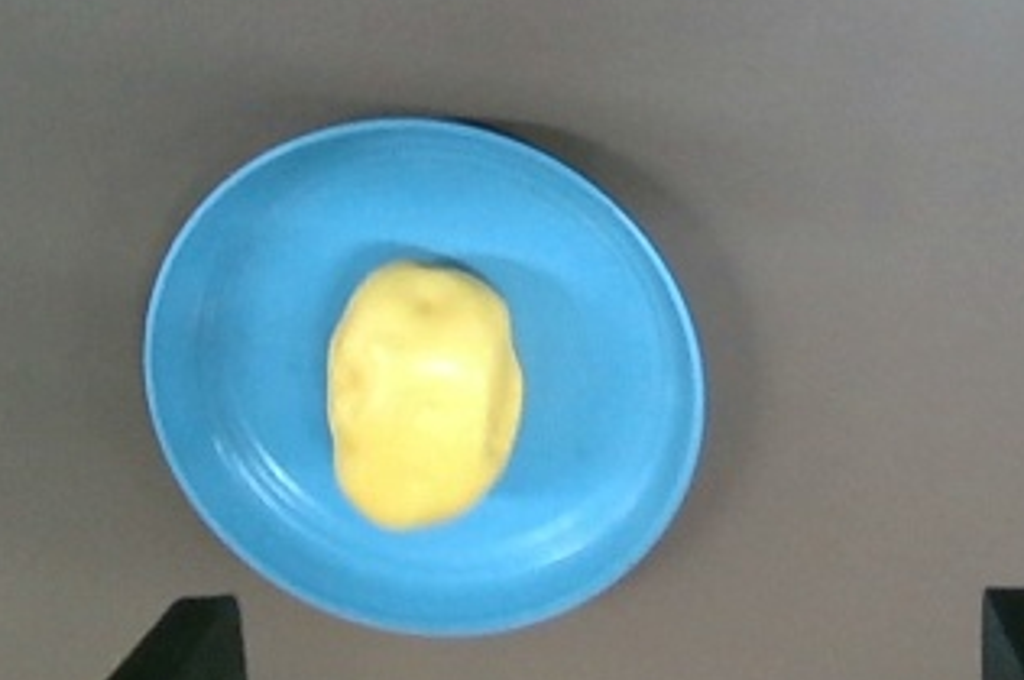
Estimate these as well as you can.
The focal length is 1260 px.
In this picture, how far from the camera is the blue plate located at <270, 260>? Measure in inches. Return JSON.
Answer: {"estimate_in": 17.5}
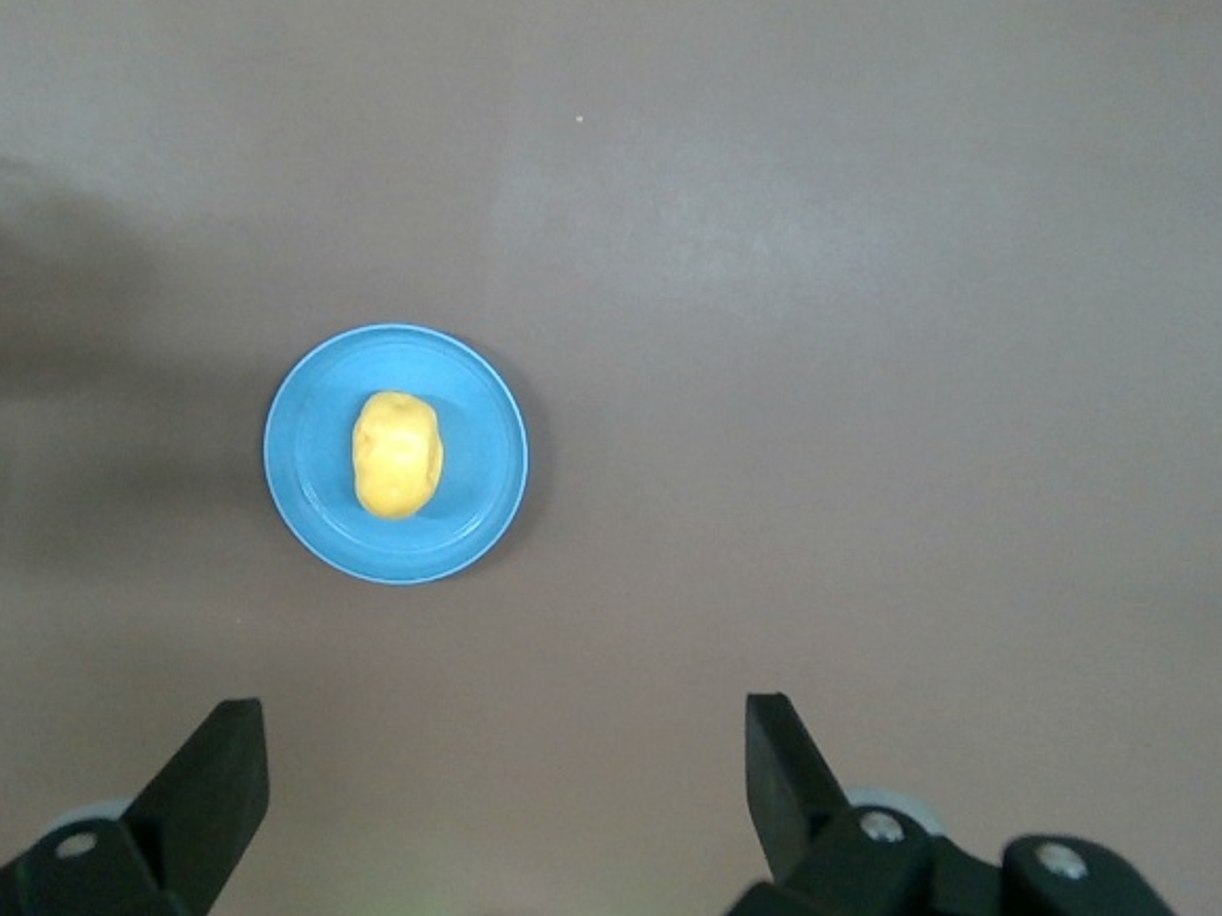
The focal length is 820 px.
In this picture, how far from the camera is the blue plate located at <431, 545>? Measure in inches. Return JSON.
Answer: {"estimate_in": 24.9}
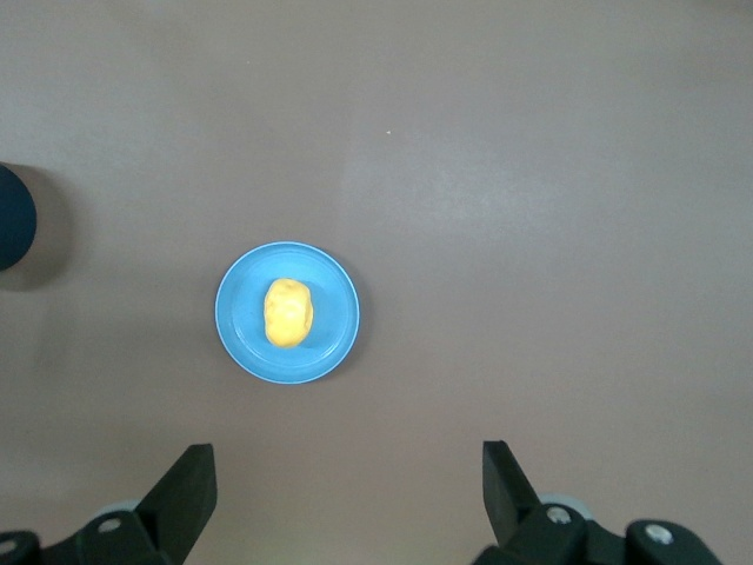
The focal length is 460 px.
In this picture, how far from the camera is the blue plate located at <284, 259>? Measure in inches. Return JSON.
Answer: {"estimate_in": 24.8}
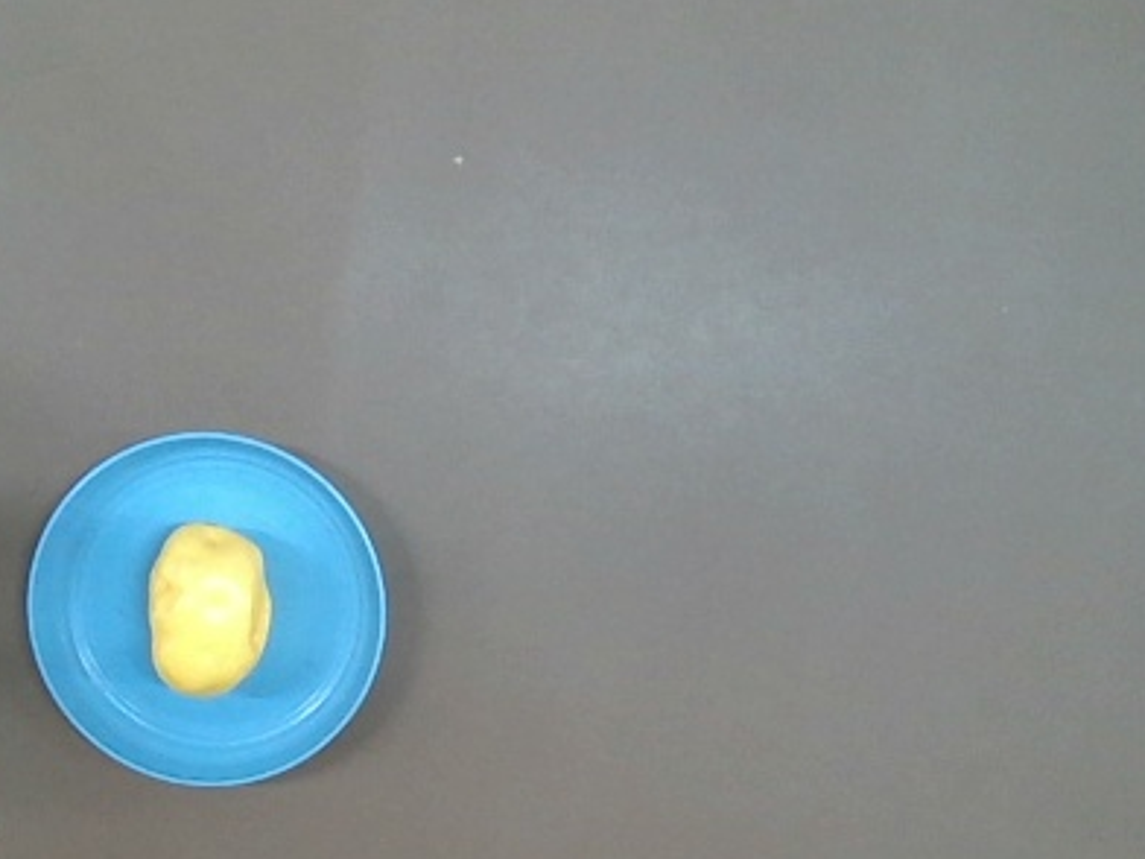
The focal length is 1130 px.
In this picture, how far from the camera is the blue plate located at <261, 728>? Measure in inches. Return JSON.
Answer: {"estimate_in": 25.4}
